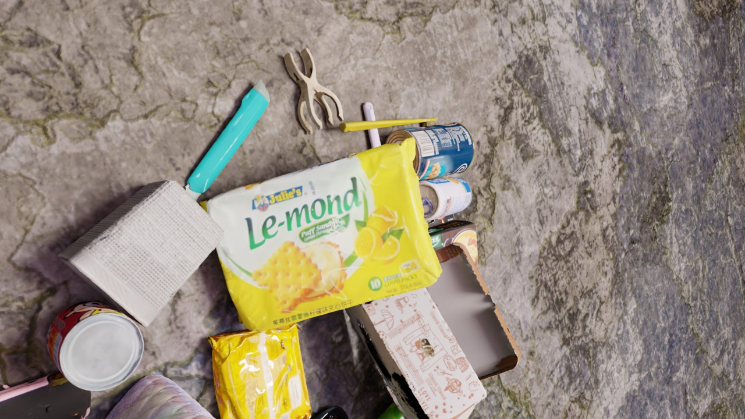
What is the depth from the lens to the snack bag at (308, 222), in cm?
58.4
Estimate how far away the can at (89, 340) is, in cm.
48.2
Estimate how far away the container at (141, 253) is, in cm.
51.2
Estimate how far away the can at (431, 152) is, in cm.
75.0
